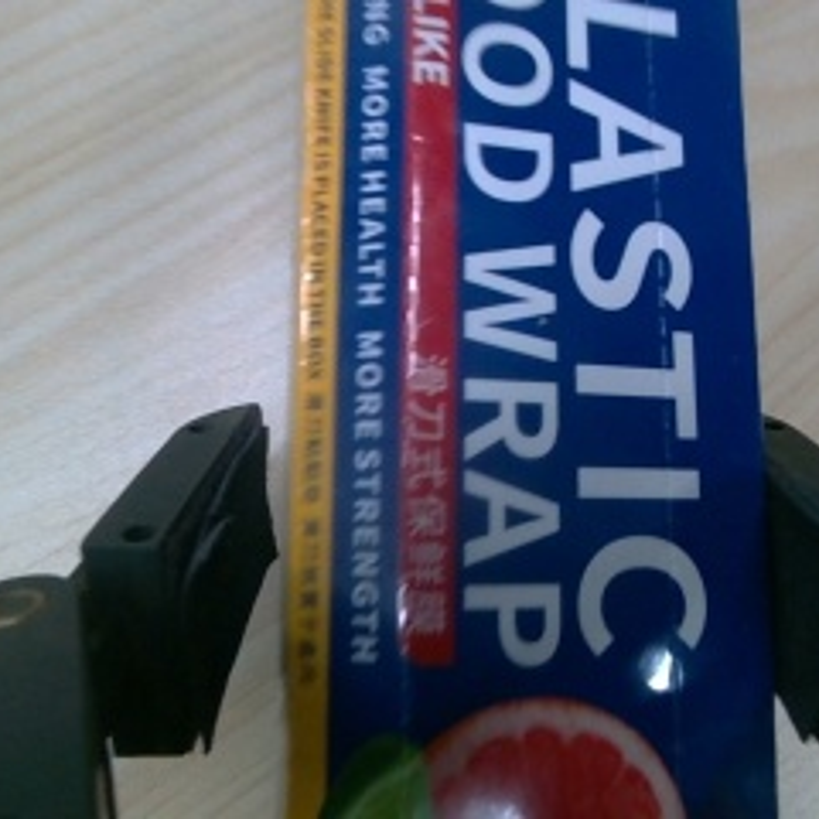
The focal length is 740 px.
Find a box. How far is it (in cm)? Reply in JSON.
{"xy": [537, 411], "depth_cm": 7.9}
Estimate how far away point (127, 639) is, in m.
0.068
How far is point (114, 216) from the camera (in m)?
0.126
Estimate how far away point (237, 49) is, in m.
0.132
